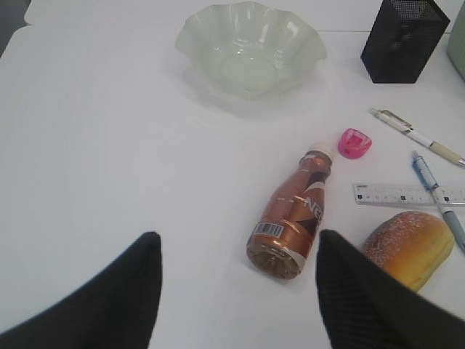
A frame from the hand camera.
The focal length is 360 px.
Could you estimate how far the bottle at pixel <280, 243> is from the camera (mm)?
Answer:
322
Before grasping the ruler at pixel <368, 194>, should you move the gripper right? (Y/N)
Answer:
Y
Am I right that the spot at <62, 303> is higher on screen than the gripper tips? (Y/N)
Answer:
N
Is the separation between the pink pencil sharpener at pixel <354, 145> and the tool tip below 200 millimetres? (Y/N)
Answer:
N
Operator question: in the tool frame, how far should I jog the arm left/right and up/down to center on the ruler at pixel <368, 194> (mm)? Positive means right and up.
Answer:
(159, -118)
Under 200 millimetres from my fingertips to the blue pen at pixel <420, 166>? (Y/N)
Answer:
N
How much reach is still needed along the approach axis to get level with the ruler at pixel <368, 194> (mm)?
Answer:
289
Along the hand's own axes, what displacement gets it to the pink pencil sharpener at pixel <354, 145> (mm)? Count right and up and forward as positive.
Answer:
(152, -72, 340)
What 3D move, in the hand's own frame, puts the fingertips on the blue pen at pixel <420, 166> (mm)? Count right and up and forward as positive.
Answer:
(233, -96, 325)
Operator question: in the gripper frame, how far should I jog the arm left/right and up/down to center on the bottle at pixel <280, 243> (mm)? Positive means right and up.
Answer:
(39, -110)
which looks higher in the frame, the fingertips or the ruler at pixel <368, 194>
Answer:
the ruler at pixel <368, 194>
